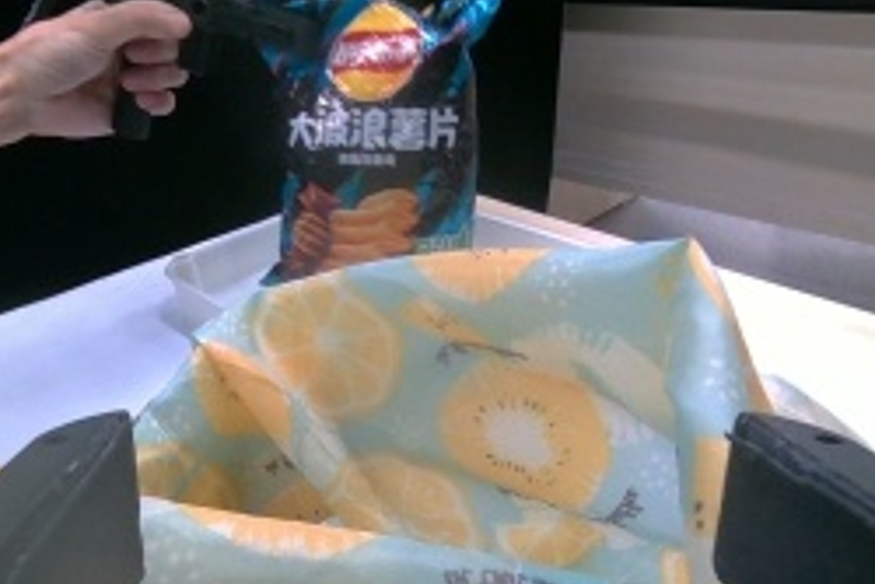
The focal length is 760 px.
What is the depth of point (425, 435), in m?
0.23
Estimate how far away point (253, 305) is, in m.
0.24
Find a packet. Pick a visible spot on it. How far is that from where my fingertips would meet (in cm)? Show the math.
Where the fingertips would meet: pixel (419, 449), depth ≈ 11.2 cm
Packet: pixel (379, 89), depth ≈ 44.0 cm
Forward = object depth − fingertip depth = 44.0 − 11.2 = 32.8 cm
Right of the fingertips ≈ 0.3 cm
Down from the fingertips ≈ -19.0 cm
Straight-line distance = √(forward² + right² + down²) = √(32.8² + 0.3² + (-19.0)²) = 37.9 cm
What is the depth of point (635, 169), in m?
1.65
